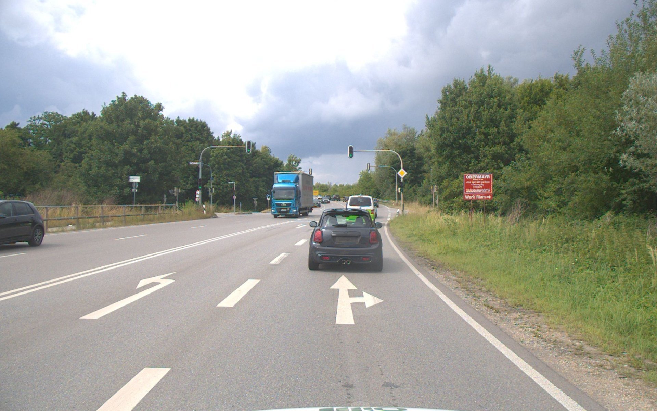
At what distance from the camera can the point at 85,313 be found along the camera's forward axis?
298 inches

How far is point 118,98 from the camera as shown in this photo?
159 feet

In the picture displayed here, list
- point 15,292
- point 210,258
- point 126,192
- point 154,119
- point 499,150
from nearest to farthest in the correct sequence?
point 15,292 → point 210,258 → point 499,150 → point 126,192 → point 154,119

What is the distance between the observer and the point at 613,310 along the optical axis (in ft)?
24.3

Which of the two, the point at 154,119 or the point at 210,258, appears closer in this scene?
the point at 210,258

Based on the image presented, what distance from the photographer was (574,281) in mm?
10077

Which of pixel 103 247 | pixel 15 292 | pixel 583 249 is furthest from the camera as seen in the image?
pixel 103 247

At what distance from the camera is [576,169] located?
786 inches

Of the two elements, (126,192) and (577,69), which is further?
(126,192)

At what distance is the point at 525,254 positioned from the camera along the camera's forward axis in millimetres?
13743

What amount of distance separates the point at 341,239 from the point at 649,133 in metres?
9.22

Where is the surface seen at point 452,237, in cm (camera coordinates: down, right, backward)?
(129, 449, -2090)

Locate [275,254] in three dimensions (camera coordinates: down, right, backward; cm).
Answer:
(148, -173, -1624)

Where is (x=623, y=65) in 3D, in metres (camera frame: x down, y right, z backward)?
(-4.24, 9.42, -17.98)

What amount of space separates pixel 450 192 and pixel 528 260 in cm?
2849

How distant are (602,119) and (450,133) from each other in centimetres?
2154

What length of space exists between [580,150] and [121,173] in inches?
1459

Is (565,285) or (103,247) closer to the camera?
(565,285)

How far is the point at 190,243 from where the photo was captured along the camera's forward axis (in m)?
20.7

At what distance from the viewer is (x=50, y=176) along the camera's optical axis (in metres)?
43.6

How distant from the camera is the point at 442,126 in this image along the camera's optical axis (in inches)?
1634

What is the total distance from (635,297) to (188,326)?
6544mm

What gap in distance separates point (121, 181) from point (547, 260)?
1605 inches
